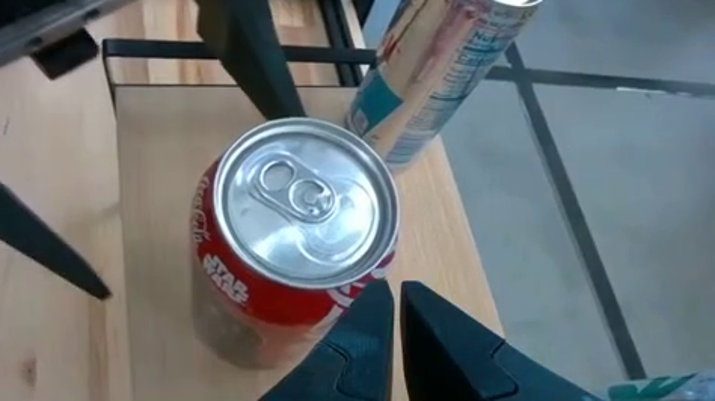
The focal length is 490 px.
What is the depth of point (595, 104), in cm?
199.3
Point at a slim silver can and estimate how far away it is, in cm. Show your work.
Pixel: (445, 53)
Edge pixels: (397, 11), (484, 75)
Apparent size = √((484 - 397)² + (75 - 11)²) = 108 px
Real size ≈ 5.0 cm
Distance = focal length · real size / apparent size = 490 · 5.0 / 108 = 22.7 cm
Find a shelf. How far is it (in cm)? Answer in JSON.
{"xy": [151, 181], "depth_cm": 25.8}
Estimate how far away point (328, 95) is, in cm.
31.2
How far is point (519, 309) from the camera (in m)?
1.487
